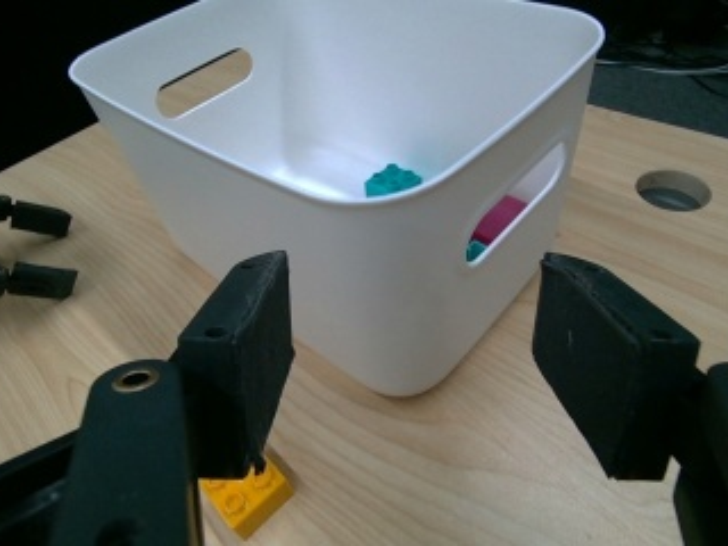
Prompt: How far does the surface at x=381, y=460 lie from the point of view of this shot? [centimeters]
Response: Around 25.3 centimeters.

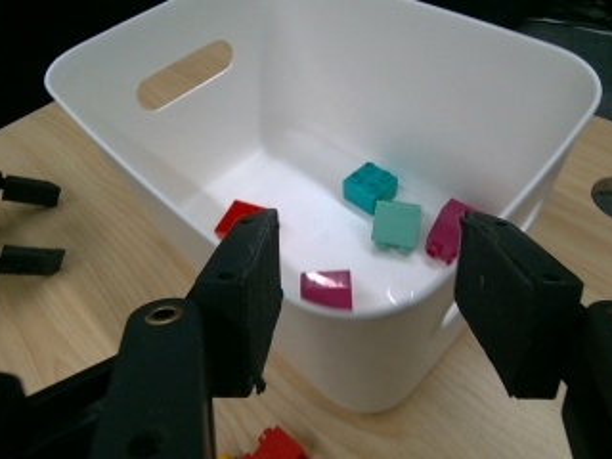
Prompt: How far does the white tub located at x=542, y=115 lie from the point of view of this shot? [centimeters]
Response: Around 21.2 centimeters.

